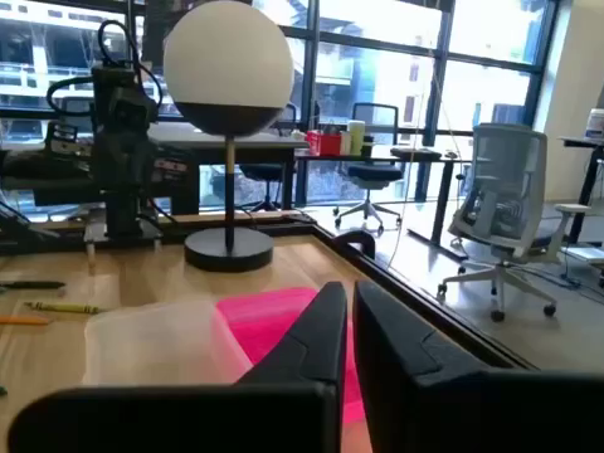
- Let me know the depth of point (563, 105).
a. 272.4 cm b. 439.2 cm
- b
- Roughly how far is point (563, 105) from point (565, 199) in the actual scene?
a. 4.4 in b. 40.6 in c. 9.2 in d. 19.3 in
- b
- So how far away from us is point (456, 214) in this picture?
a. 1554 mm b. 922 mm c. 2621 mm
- c
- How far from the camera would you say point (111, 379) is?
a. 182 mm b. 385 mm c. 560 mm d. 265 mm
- b
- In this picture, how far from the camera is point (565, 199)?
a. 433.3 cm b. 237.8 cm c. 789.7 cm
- a
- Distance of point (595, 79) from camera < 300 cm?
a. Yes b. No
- b
